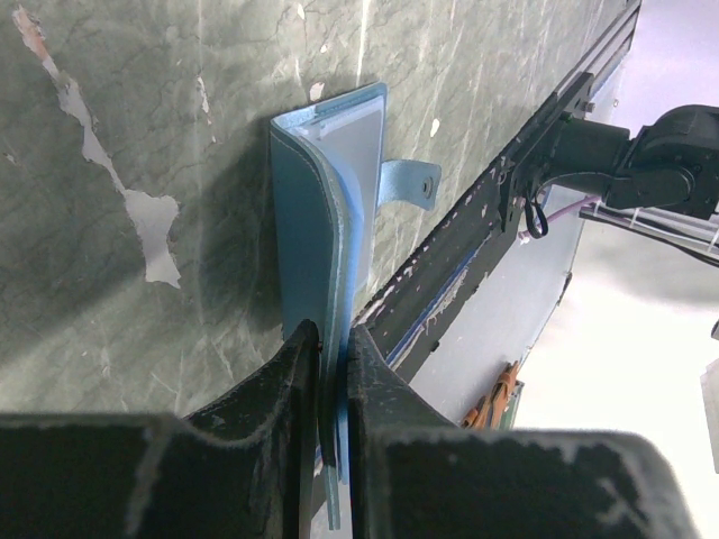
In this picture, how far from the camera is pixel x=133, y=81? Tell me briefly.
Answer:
In camera coordinates, pixel x=133, y=81 has a depth of 128 mm.
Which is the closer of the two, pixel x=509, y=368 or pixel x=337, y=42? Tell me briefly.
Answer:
In the depth comparison of pixel x=509, y=368 and pixel x=337, y=42, the closer one is pixel x=337, y=42.
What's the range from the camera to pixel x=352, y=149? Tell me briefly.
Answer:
Along the camera's viewing axis, pixel x=352, y=149 is 194 mm out.
